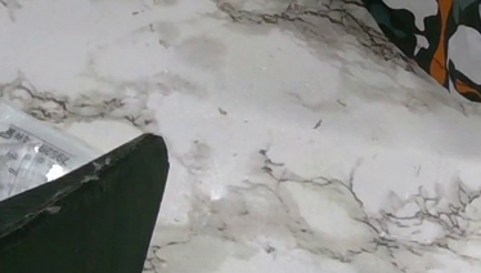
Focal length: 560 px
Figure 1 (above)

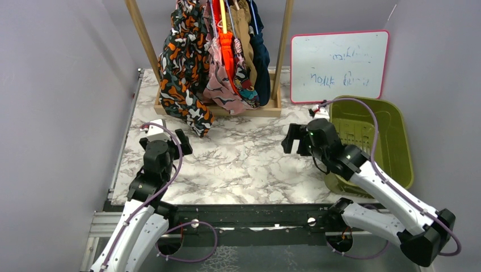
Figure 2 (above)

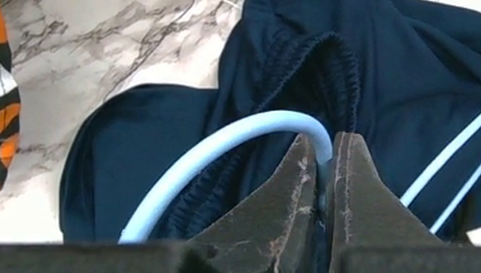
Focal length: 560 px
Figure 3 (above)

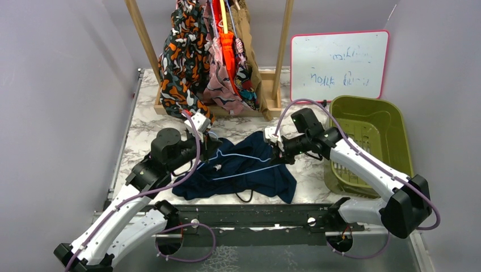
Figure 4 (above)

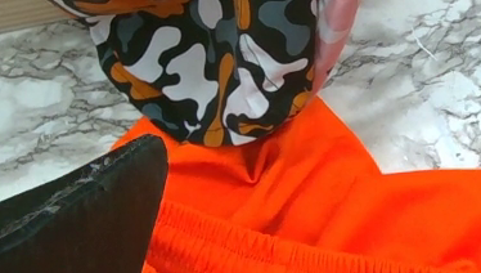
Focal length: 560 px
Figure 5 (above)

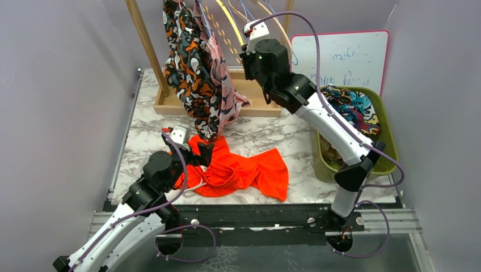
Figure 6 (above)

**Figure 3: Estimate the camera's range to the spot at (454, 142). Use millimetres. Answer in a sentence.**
The camera is separated from the spot at (454, 142) by 358 mm.

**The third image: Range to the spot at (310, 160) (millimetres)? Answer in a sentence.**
The distance from the camera to the spot at (310, 160) is 121 mm.

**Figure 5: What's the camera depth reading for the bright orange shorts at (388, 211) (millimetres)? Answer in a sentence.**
The camera's distance to the bright orange shorts at (388, 211) comes out to 331 mm.

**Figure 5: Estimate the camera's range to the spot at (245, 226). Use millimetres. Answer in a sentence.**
The range from the camera to the spot at (245, 226) is 341 mm.

